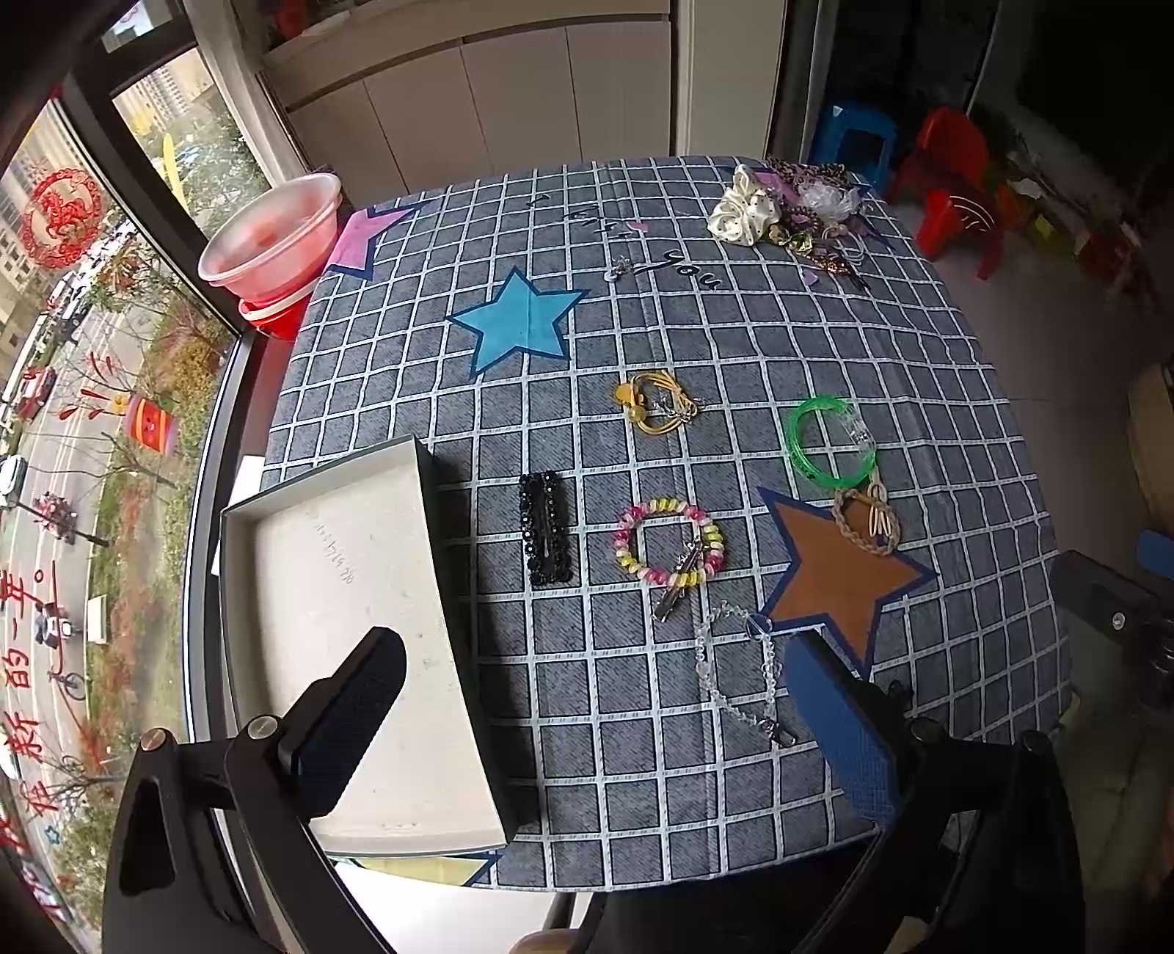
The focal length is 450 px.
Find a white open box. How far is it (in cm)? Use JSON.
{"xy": [345, 588], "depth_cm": 31.1}
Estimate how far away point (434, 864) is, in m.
0.23
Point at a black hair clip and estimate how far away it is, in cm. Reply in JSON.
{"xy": [545, 538], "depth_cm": 31.5}
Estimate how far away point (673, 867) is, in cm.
23.1
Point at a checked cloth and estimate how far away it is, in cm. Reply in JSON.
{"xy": [734, 331], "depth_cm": 37.0}
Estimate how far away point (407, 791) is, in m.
0.26
